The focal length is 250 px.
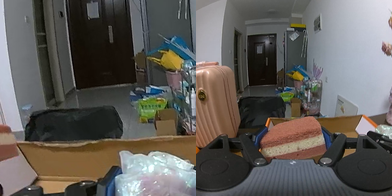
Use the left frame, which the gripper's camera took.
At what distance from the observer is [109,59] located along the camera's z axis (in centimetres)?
464.8

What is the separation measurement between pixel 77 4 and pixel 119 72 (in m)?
1.54

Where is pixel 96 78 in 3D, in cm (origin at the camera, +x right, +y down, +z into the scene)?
(-3.0, -38.1, 477.4)

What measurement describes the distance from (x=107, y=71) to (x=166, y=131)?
294.5 centimetres

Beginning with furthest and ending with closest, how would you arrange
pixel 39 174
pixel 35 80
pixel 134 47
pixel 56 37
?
pixel 134 47 → pixel 56 37 → pixel 35 80 → pixel 39 174

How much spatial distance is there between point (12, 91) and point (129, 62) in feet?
8.41

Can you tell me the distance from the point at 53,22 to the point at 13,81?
1.65m

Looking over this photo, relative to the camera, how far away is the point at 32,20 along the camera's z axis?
318.9cm

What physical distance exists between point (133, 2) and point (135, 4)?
0.06 meters

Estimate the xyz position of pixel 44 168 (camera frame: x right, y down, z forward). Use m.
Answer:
(-0.090, 0.110, 0.387)

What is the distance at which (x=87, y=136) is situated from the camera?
1105 mm

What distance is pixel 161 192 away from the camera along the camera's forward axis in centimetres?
10.0

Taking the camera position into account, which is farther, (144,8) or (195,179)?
(144,8)

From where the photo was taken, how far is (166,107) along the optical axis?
7.977 ft

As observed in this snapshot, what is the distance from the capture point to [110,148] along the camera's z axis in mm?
345

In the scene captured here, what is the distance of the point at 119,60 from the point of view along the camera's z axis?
4628mm

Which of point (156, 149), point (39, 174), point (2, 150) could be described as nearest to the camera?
point (2, 150)

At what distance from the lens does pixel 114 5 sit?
14.355 ft

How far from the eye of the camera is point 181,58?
2.30 metres

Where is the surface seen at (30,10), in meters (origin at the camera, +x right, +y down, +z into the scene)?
(-0.954, -1.162, 3.134)

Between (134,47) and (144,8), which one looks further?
(134,47)

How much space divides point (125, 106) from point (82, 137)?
2218 millimetres

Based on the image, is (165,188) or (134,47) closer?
(165,188)
